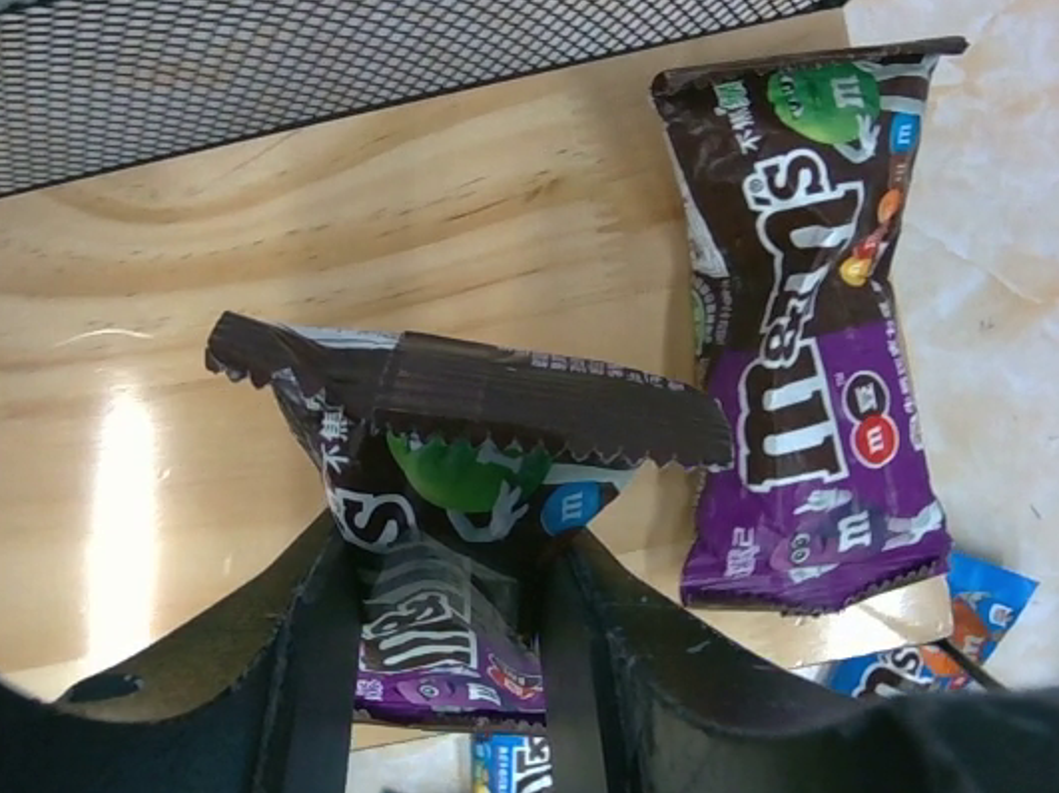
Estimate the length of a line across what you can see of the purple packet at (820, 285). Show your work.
Physical size ≈ 11.8 cm
Opposite edges: (807, 54), (840, 605)
Size in pixels = √((840 - 807)² + (605 - 54)²) = 552 px
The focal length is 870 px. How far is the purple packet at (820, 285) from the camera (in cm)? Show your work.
Distance from the camera = focal length · physical size / size in pixels = 870 · 11.8 / 552 = 18.6 cm
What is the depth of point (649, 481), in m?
0.201
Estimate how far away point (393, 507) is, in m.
0.115
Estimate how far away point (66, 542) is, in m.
0.211
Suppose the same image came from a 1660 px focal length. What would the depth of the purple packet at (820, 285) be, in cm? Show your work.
Distance from the camera = focal length · physical size / size in pixels = 1660 · 11.8 / 552 = 35.5 cm
